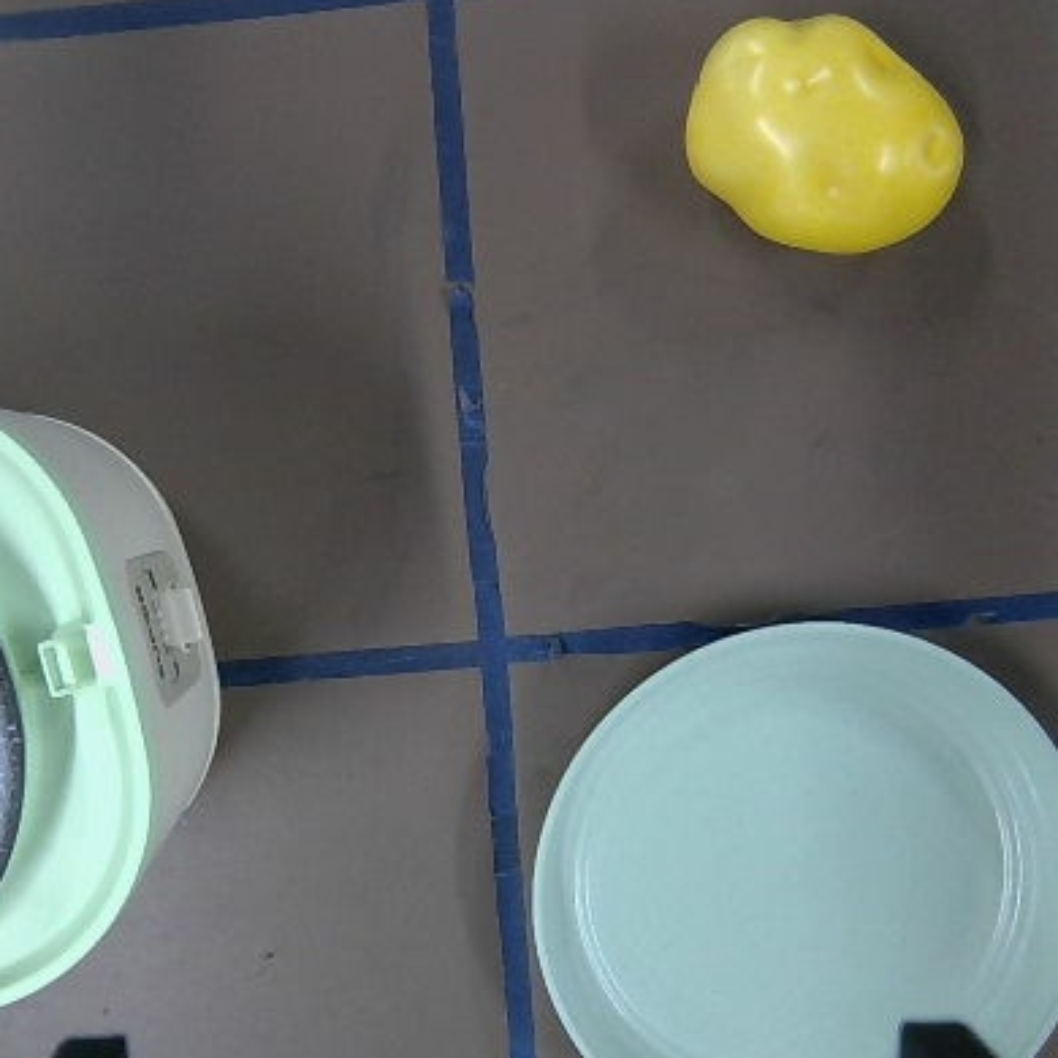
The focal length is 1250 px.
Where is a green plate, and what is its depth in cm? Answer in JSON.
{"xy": [815, 845], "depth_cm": 46.5}
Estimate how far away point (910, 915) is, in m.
0.466
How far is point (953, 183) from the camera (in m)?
0.413
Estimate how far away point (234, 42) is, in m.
0.449
